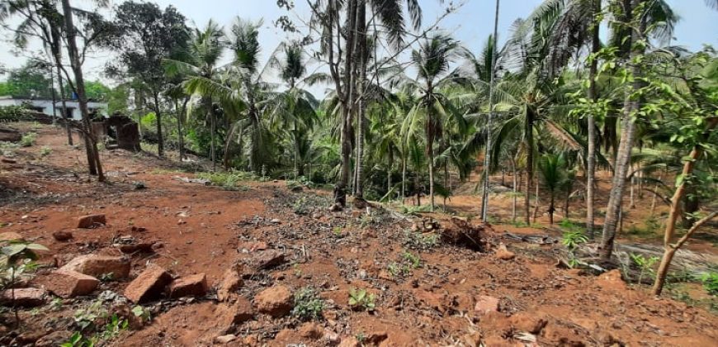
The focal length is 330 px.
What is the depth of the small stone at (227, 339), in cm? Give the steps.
Opposite edges: (214, 341), (237, 337)
Real size: about 20.8 cm
Size in the image = sqrt((237 - 214)^2 + (341 - 337)^2) = 23 px
Distance from the camera = focal length * real size / size in the image = 330 * 20.8 / 23 = 298.4 cm
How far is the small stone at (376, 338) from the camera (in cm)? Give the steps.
Opposite edges: (364, 339), (387, 339)
Real size: about 22.5 cm
Size in the image = 387 - 364 = 23 px
Distance from the camera = focal length * real size / size in the image = 330 * 22.5 / 23 = 322.8 cm
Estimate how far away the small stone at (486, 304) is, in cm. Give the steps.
Opposite edges: (474, 304), (499, 304)
Real size: about 29.8 cm
Size in the image = 499 - 474 = 25 px
Distance from the camera = focal length * real size / size in the image = 330 * 29.8 / 25 = 393.4 cm
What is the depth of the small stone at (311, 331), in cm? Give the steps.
Opposite edges: (298, 331), (324, 334)
Real size: about 25.1 cm
Size in the image = sqrt((324 - 298)^2 + (334 - 331)^2) = 26 px
Distance from the camera = focal length * real size / size in the image = 330 * 25.1 / 26 = 318.6 cm
